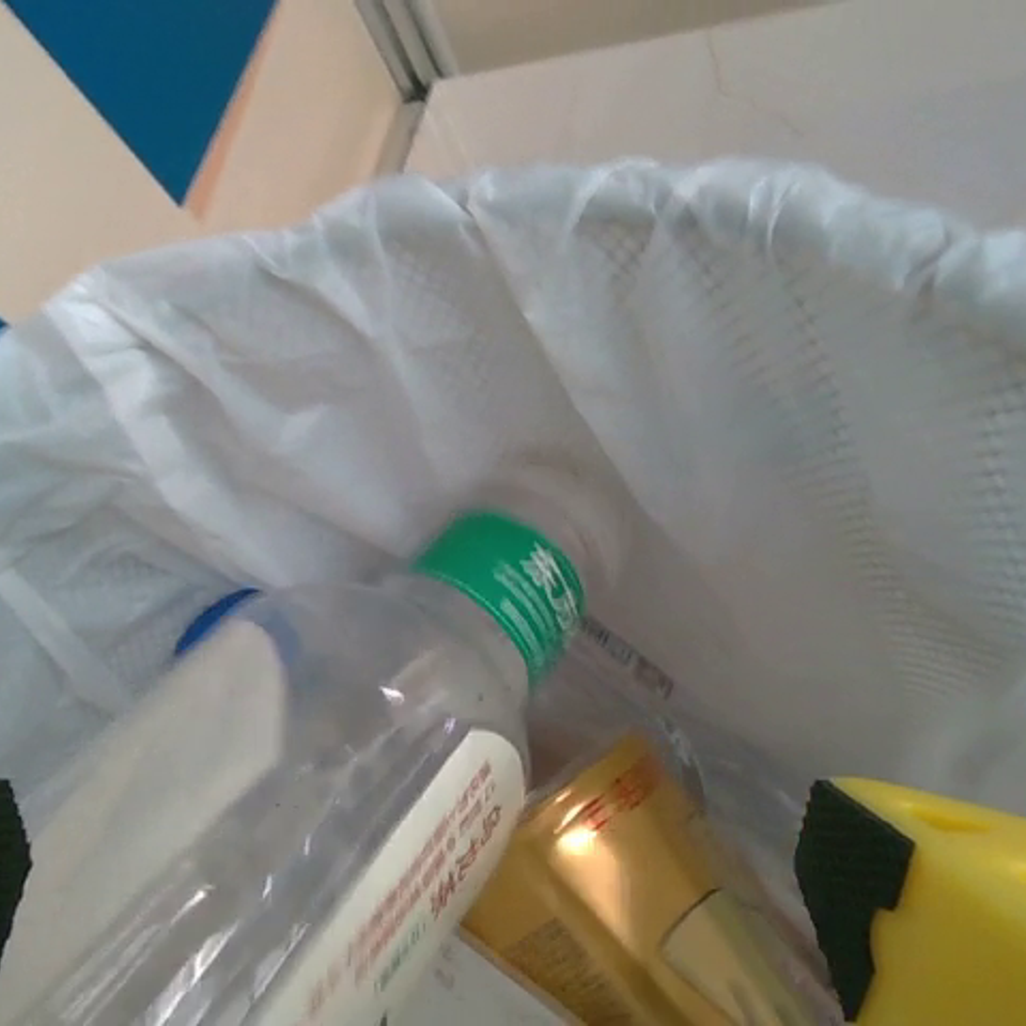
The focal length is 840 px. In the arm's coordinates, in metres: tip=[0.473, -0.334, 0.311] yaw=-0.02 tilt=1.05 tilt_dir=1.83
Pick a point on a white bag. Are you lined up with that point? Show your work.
White bag: pixel (821, 379)
Spot straight below the gripper: (602, 902)
Error right in the picture ≈ 0.057 m
Error up in the picture ≈ 0.066 m
Picture right, in the arm's axes = (cos(yaw), sin(yaw)) = (cos(-0.02), sin(-0.02)) = (1.000, -0.020)
Picture up, in the arm's axes = (-sin(yaw), cos(yaw)) = (0.020, 1.000)
Move = error right * picture right + error up * picture up = 0.057 * (1.000, -0.020) + 0.066 * (0.020, 1.000) = (0.058, 0.065) m
Target = tip + move = (0.473, -0.334) + (0.058, 0.065) = (0.531, -0.269) m
Distance to move = sqrt(0.058^2 + 0.065^2) = 0.087 m
Lined up (within 0.02 m)? 0.087 >= 0.02, so no
